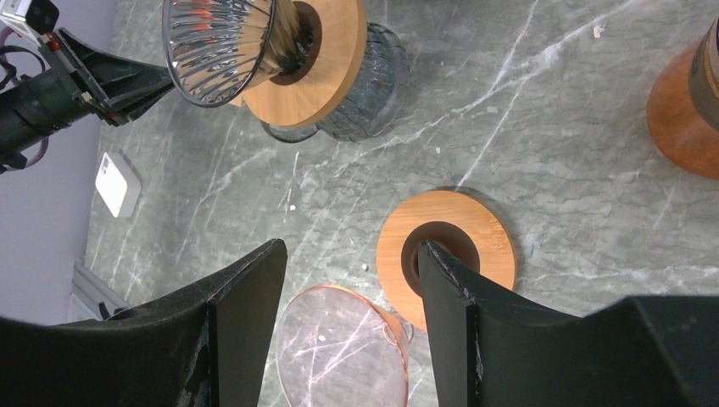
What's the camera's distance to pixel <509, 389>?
~6.0 cm

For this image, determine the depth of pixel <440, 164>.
~31.8 cm

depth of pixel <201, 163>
~50.7 cm

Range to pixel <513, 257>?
~27.3 cm

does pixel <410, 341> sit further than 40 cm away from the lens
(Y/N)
N

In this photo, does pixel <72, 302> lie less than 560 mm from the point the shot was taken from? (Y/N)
N

